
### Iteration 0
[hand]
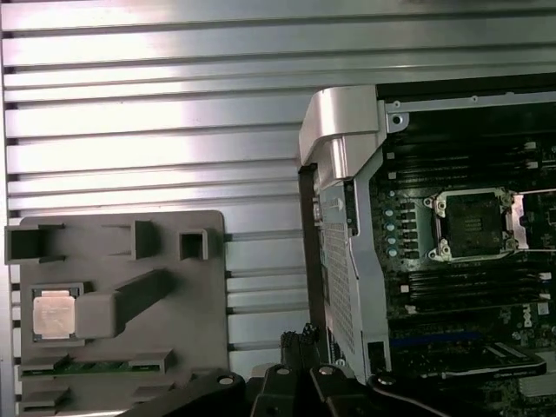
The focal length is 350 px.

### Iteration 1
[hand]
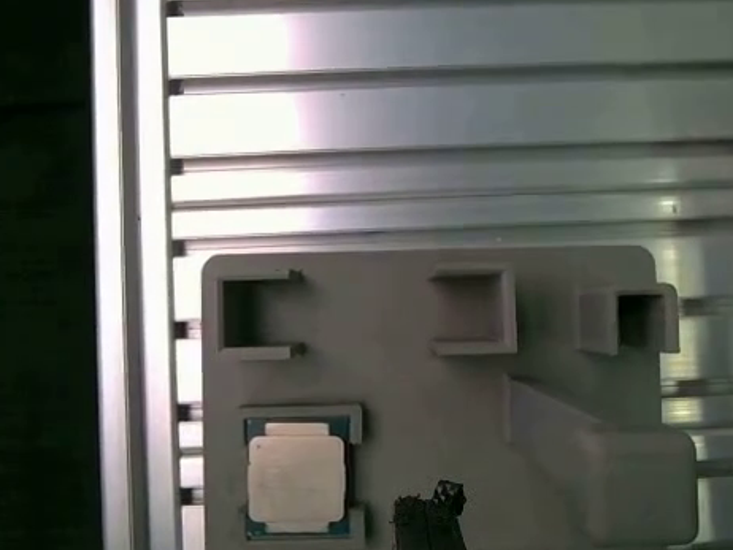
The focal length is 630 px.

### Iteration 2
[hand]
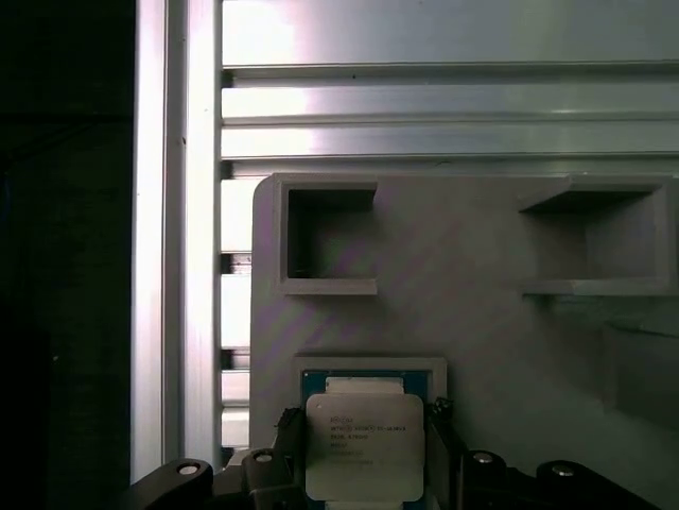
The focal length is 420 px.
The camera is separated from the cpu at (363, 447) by 149 mm.
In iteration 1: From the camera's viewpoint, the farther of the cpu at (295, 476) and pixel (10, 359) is pixel (10, 359).
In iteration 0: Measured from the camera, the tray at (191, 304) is 368 mm away.
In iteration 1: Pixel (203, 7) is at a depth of 316 mm.
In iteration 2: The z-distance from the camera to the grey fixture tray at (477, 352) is 168 mm.
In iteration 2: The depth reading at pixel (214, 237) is 178 mm.
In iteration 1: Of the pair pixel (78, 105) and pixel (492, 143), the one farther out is pixel (78, 105).
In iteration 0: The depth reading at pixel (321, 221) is 331 mm.
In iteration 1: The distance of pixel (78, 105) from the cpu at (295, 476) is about 1089 mm.
